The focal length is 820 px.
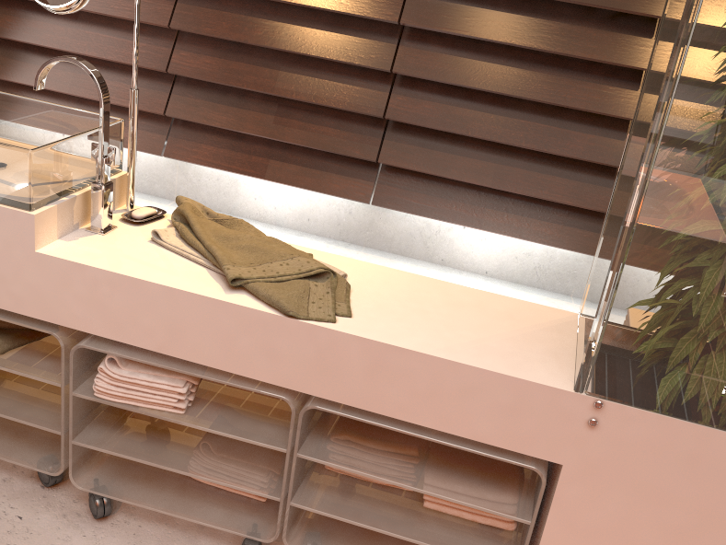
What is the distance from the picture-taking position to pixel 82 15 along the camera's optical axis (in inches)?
144

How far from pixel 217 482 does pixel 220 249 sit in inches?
19.2

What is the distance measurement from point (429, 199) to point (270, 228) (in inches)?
31.3

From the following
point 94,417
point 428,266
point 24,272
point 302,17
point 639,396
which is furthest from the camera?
point 428,266

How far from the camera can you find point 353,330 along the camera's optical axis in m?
1.52

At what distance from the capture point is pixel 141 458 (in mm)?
1739

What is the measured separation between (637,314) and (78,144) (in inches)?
45.5

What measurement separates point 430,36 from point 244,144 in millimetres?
953

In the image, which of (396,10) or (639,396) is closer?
(639,396)

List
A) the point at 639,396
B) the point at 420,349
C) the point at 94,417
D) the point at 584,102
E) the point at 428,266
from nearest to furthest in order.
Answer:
1. the point at 639,396
2. the point at 420,349
3. the point at 94,417
4. the point at 584,102
5. the point at 428,266

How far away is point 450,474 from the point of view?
64.7 inches

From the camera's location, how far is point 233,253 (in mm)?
1695

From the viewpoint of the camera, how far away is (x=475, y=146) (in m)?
3.37

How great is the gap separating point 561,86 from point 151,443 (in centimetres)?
214

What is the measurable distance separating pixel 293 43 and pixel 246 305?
6.80 ft

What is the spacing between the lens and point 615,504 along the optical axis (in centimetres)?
148

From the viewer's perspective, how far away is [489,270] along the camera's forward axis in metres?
3.65

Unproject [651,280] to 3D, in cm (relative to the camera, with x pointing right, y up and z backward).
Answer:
(47, -1, -132)

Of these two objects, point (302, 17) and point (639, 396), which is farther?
point (302, 17)

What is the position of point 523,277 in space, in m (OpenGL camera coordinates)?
(0.71, -0.02, -3.62)

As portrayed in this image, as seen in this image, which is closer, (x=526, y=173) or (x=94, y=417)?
(x=94, y=417)

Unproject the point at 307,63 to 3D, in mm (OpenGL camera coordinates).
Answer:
(-232, 878, -3439)

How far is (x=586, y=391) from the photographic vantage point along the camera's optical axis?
4.65ft
